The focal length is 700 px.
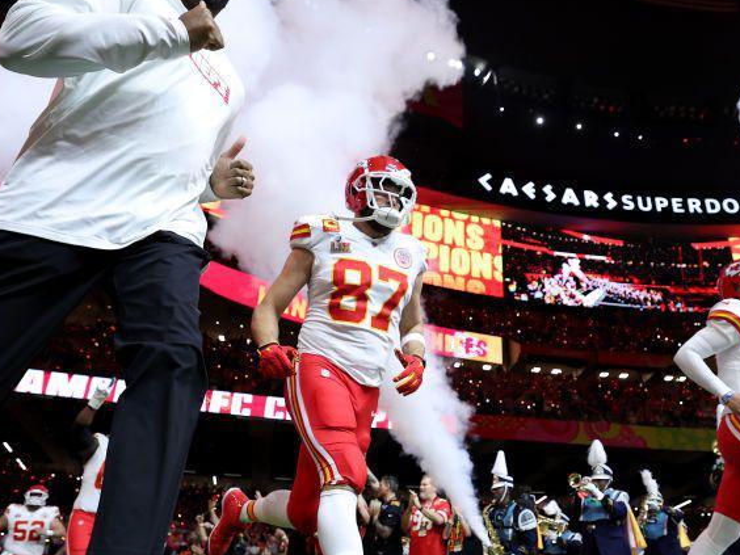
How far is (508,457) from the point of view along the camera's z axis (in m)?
28.4

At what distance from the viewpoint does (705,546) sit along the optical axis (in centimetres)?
421

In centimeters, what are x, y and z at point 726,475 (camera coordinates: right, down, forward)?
(232, 129, 439)

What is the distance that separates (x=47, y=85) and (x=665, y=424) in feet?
76.7

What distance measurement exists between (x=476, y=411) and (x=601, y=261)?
31.8 feet

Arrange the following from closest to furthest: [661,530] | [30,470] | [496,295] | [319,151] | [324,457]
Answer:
[324,457] < [661,530] < [319,151] < [30,470] < [496,295]

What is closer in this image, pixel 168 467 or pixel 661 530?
pixel 168 467

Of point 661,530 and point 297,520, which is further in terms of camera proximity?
point 661,530

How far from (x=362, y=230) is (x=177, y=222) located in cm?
196

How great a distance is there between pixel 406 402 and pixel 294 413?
431 inches

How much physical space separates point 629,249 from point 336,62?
17.0 m

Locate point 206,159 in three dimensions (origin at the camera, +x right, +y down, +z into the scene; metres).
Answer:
(-0.51, -0.37, 2.24)

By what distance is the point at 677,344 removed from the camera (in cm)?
3158

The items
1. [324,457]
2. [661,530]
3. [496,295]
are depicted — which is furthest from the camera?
[496,295]

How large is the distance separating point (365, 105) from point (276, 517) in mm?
18811

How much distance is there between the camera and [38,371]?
20.3m

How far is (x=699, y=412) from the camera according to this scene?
28.0 metres

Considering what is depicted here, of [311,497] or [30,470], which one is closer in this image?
[311,497]

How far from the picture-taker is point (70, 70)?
187 centimetres

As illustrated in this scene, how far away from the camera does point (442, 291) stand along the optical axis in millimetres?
30032

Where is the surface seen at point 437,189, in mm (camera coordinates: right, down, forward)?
(2864, -3667, 29253)

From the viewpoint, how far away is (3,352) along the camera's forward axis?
5.95 ft

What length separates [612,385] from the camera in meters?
30.3
